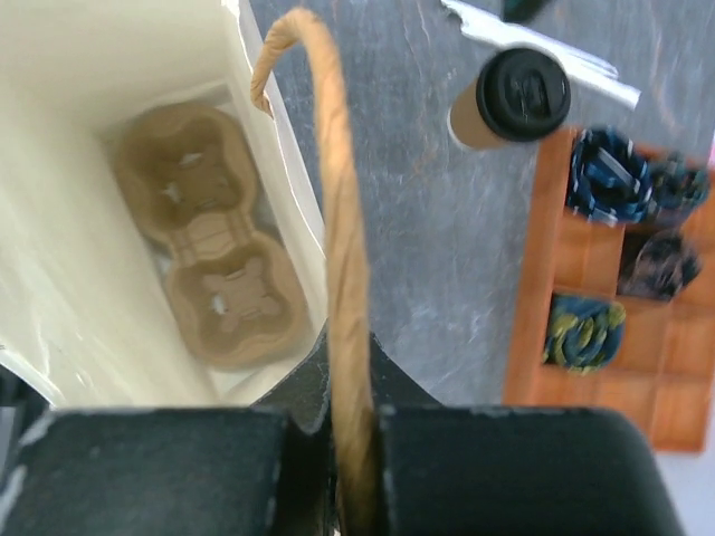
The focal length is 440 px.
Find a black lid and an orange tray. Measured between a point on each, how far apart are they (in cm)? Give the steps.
Black lid: pixel (522, 86), depth ≈ 37.5 cm
Orange tray: pixel (656, 382), depth ≈ 50.6 cm
Gap in the image plane ≈ 35.8 cm
Depth gap = 50.6 - 37.5 = 13.1 cm
Straight-line distance = √(gap in the image plane² + depth gap²) = √(35.8² + 13.1²) = 38.1 cm
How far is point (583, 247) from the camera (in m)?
0.520
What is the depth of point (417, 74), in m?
0.459
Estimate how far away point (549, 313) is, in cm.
46.7
